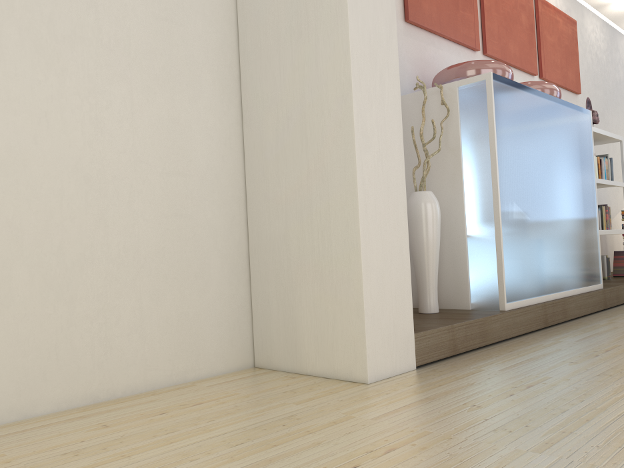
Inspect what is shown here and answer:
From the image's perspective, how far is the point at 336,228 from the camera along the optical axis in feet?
8.39

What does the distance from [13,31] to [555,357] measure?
271 centimetres

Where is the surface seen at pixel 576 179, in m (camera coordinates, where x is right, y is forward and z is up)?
(1.93, 4.37, 0.40)

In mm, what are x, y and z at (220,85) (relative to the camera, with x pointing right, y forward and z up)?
(-450, 2900, 731)

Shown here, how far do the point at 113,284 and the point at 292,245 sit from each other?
0.81 metres

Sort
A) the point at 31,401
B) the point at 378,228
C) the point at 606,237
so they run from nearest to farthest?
the point at 31,401, the point at 378,228, the point at 606,237

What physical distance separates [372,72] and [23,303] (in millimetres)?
1696

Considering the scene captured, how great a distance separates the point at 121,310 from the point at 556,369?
6.15ft

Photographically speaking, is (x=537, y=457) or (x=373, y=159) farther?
(x=373, y=159)

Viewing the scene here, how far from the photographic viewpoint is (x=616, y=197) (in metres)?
7.16

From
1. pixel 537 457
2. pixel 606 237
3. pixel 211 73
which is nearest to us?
pixel 537 457

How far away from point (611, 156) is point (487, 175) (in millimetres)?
4430

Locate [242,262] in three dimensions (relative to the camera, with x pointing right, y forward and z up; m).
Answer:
(-0.35, 2.93, -0.14)

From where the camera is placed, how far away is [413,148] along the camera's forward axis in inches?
152

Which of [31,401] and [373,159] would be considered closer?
[31,401]

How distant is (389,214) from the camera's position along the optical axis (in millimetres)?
2620

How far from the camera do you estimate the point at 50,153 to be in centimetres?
227

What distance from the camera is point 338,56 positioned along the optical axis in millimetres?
2536

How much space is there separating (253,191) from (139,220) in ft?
2.03

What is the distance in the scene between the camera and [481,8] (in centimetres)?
489

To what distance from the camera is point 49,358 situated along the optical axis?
222cm

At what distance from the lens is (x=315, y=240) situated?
2.64 metres
